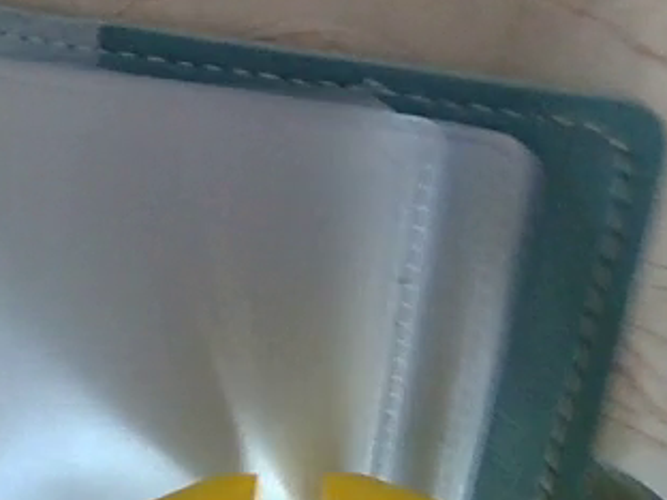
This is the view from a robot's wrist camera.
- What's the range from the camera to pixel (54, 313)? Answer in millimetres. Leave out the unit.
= 101
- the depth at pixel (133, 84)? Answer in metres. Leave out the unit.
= 0.091
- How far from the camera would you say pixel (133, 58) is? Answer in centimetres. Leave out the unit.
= 9.1
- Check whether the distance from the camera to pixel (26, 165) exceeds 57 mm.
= Yes
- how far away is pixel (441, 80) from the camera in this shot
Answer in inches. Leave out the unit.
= 3.4
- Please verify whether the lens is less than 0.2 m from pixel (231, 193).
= Yes
